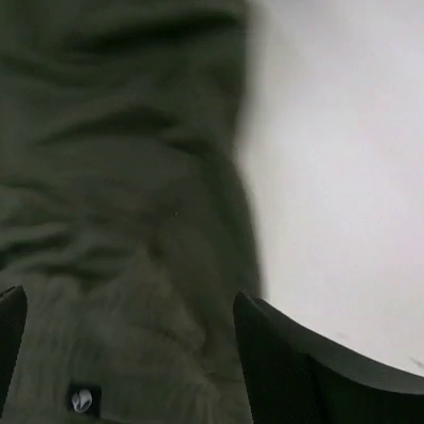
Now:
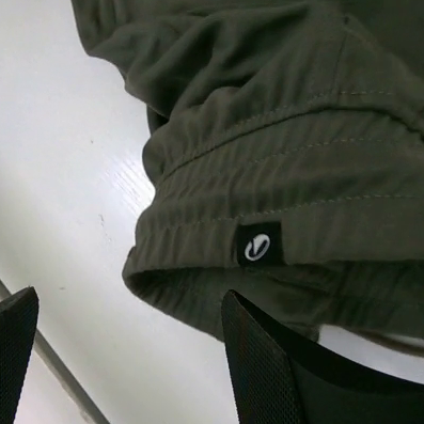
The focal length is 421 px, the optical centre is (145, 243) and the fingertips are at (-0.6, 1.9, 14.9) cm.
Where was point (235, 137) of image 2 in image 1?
[76, 319]
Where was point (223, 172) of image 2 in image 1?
[64, 340]
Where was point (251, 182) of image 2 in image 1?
[85, 355]
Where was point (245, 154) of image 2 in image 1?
[82, 334]
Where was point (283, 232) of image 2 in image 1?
[102, 397]
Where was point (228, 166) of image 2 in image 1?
[68, 337]
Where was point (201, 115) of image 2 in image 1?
[50, 290]
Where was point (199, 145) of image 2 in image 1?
[42, 307]
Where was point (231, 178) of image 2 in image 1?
[70, 347]
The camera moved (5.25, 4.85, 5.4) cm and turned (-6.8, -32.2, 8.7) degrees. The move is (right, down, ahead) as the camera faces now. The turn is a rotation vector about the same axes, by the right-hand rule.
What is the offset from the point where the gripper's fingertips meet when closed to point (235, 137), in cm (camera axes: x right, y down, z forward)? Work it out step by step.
Match in image 1: (76, 319)
Lens distortion: small
Corrected for the turn = (76, 319) rotated by (6.8, 32.2, -8.7) degrees = (331, 262)
Parallax in y = 262 - 137 = 125 px
Pixels from centre = 262 - 243 = 19 px
Depth = (focal length × move down - pixels from centre × move ahead) / parallax = (421 × 4.85 - 19 × 5.4) / 125 = (2041.85 - 102.6) / 125 = 1939.25 / 125 = 15.5 cm
Right of the camera = (x - centre x) × depth / focal length = (235 - 145) × 15.5 / 421 = 3.3 cm
Down from the camera = (y - centre y) × depth / focal length = (137 - 243) × 15.5 / 421 = -3.9 cm
From the fingertips = (right, down, depth) - fingertips = (3.3, -3.9, 15.5) - (-0.6, 1.9, 14.9) = (3.9, -5.8, 0.6) cm
Between the fingers? no
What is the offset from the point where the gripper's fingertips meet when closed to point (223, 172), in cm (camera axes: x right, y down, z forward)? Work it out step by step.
Match in image 1: (64, 340)
Lens distortion: small
Corrected for the turn = (64, 340) rotated by (6.8, 32.2, -8.7) degrees = (321, 284)
Parallax in y = 284 - 172 = 112 px
Pixels from centre = 284 - 243 = 41 px
Depth = (focal length × move down - pixels from centre × move ahead) / parallax = (421 × 4.85 - 41 × 5.4) / 112 = (2041.85 - 221.4) / 112 = 1820.45 / 112 = 16.3 cm
Right of the camera = (x - centre x) × depth / focal length = (223 - 145) × 16.3 / 421 = 3.0 cm
Down from the camera = (y - centre y) × depth / focal length = (172 - 243) × 16.3 / 421 = -2.7 cm
From the fingertips = (right, down, depth) - fingertips = (3.0, -2.7, 16.3) - (-0.6, 1.9, 14.9) = (3.6, -4.6, 1.4) cm
Between the fingers? no
